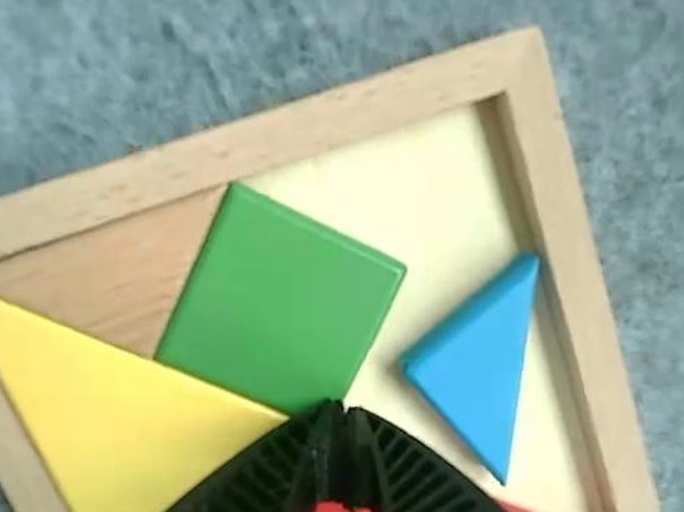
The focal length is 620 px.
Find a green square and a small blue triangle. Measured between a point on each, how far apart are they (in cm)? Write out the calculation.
Green square: pixel (281, 305), depth: about 11.3 cm
Small blue triangle: pixel (485, 360), depth: about 12.1 cm
Gap in the image plane: about 4.0 cm
Depth gap = 12.1 - 11.3 = 0.8 cm
Distance = sqrt(gap in the image plane^2 + depth gap^2) = sqrt(4.0^2 + 0.8^2) = 4.1 cm
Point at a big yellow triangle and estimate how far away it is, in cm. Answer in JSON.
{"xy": [104, 429], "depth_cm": 11.3}
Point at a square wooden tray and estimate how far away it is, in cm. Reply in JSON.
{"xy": [243, 139], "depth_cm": 10.8}
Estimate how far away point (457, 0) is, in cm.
11.7
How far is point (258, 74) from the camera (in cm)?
11.4
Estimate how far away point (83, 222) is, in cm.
10.6
